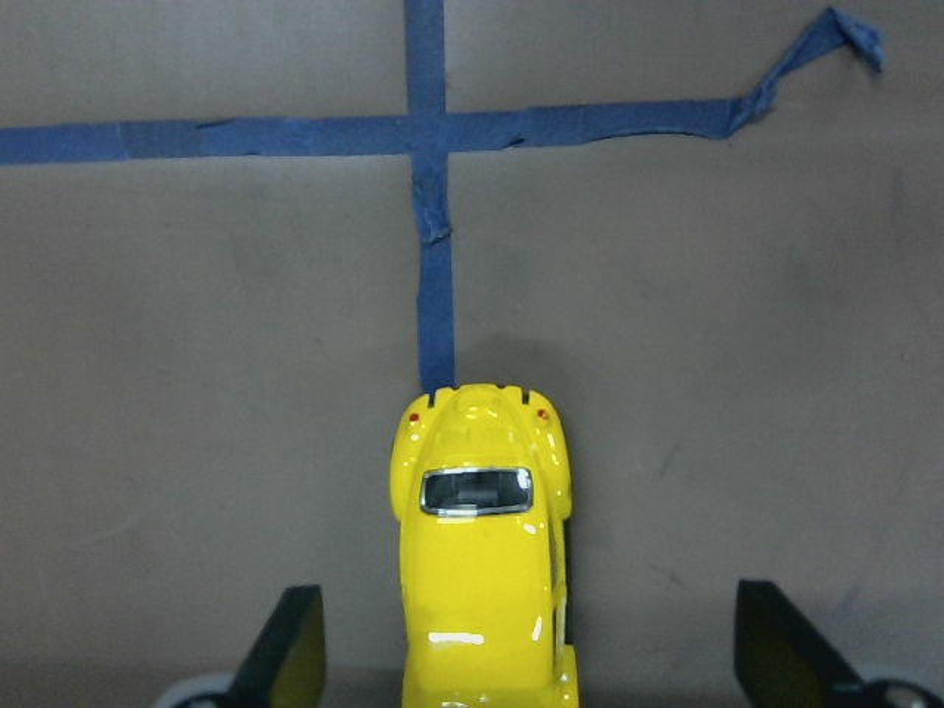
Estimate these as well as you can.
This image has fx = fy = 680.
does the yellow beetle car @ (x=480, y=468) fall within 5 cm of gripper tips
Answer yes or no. Yes
